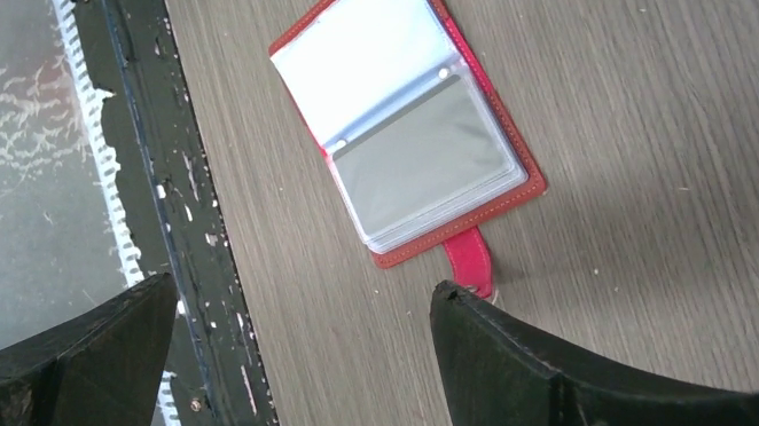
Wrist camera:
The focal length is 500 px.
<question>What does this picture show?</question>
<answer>An open red-brown card holder with clear plastic sleeves lies on a grey wood-grain surface, with two dark gripper fingers at the bottom and a worn dark edge on the left.</answer>
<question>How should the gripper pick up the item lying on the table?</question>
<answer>Gently, by its stitched edge.</answer>
<question>Tell me whether the jaws would still fall short of the card holder at (404, 121) once pushed 30 centimetres along their axis. Yes or no?</question>
<answer>no</answer>
<question>What left-right shift would put the TCP in line with the card holder at (404, 121)?</question>
<answer>Best guess: 5.4 centimetres right.</answer>
